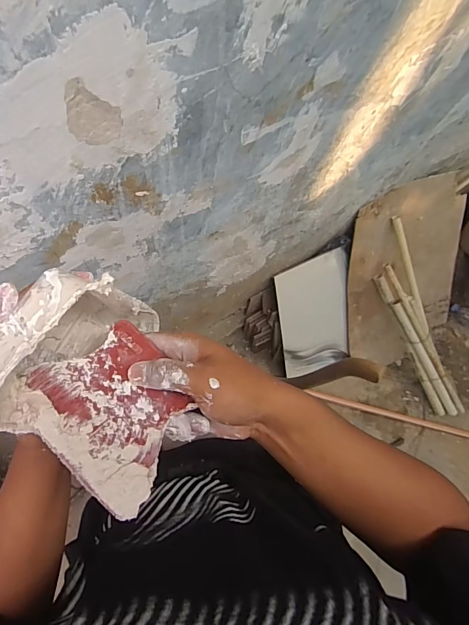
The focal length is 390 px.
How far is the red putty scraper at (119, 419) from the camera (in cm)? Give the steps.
Edges: (45, 364), (132, 519)
Real size: about 12.6 cm
Size in pixels = sqrt((132 - 45)^2 + (519 - 364)^2) = 178 px
Distance from the camera = focal length * real size / size in pixels = 390 * 12.6 / 178 = 27.6 cm
